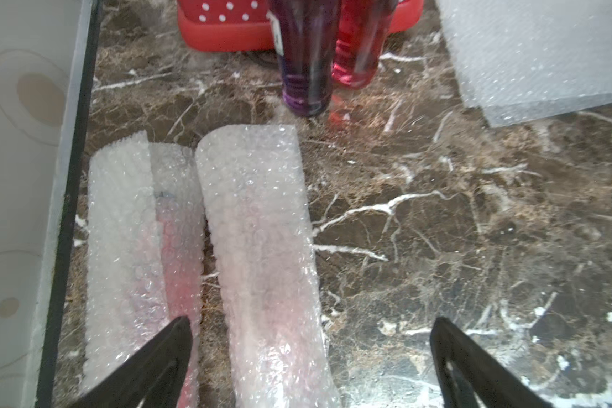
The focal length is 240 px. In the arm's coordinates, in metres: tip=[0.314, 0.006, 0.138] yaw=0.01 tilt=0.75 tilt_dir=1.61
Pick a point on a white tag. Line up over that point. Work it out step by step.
White tag: at (277, 32)
Spot straight below the gripper: (314, 302)
Error right in the image ≈ -0.024 m
Error up in the image ≈ 0.177 m
Image right, in the arm's axes = (cos(yaw), sin(yaw)) = (cos(0.01), sin(0.01)) = (1.000, 0.010)
Image up, in the arm's axes = (-sin(yaw), cos(yaw)) = (-0.010, 1.000)
Move = error right × image right + error up × image up = -0.024 × (1.000, 0.010) + 0.177 × (-0.010, 1.000) = (-0.026, 0.177) m
New position = tip + move = (0.314, 0.006) + (-0.026, 0.177) = (0.288, 0.183) m
Length of the move = √((-0.026)² + 0.177²) = 0.179 m
Lined up already (within 0.02 m)? 0.179 ≥ 0.02, so no
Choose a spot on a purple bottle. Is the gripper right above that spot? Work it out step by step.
Purple bottle: at (306, 47)
Spot straight below the gripper: (314, 302)
Error right in the image ≈ -0.004 m
Error up in the image ≈ 0.173 m
Image right, in the arm's axes = (cos(yaw), sin(yaw)) = (cos(0.01), sin(0.01)) = (1.000, 0.010)
Image up, in the arm's axes = (-sin(yaw), cos(yaw)) = (-0.010, 1.000)
Move = error right × image right + error up × image up = -0.004 × (1.000, 0.010) + 0.173 × (-0.010, 1.000) = (-0.006, 0.173) m
New position = tip + move = (0.314, 0.006) + (-0.006, 0.173) = (0.308, 0.179) m
Length of the move = √((-0.006)² + 0.173²) = 0.173 m
Lined up (within 0.02 m)? 0.173 ≥ 0.02, so no
